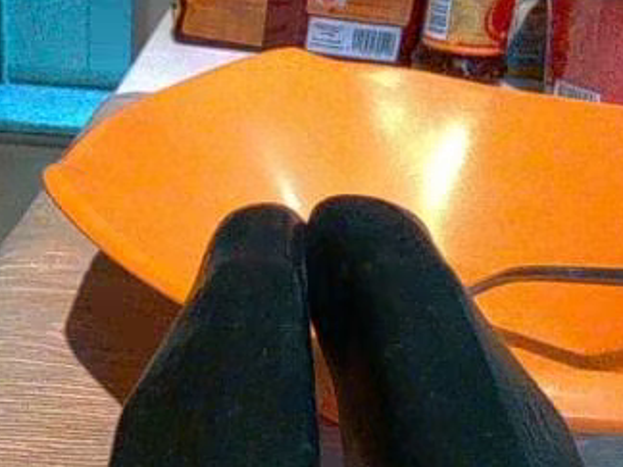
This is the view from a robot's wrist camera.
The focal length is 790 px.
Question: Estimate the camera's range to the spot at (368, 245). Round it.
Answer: 9 cm

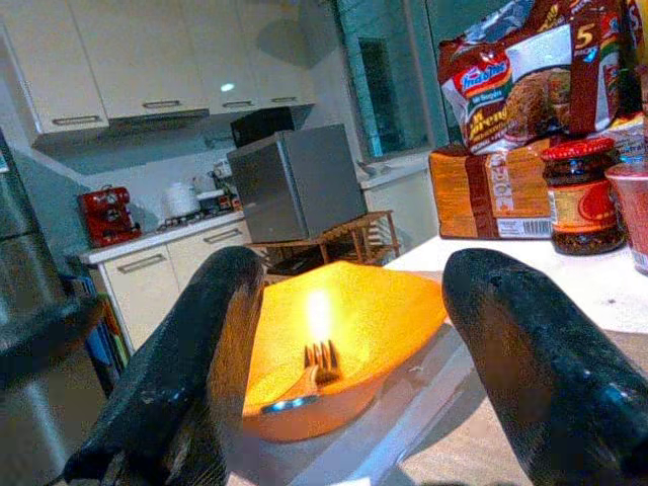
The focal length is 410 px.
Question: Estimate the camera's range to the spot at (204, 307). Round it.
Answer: 7 cm

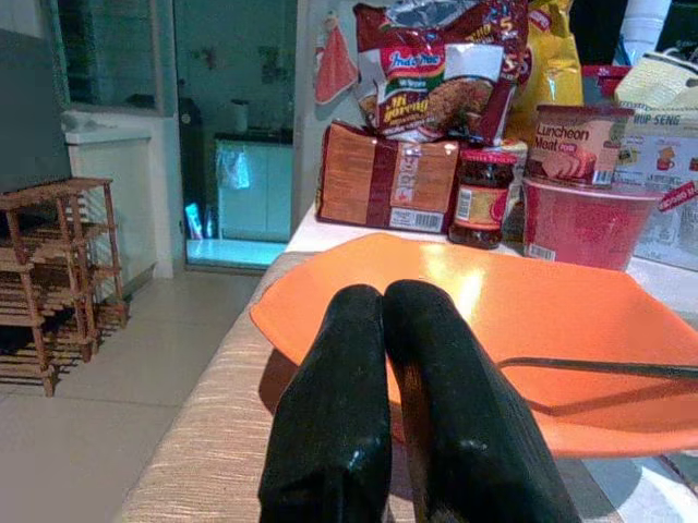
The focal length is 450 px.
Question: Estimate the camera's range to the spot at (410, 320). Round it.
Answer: 8 cm

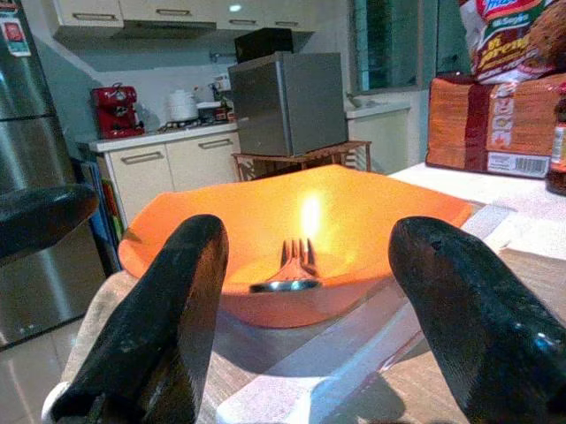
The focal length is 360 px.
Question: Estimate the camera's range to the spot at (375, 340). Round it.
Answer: 18 cm

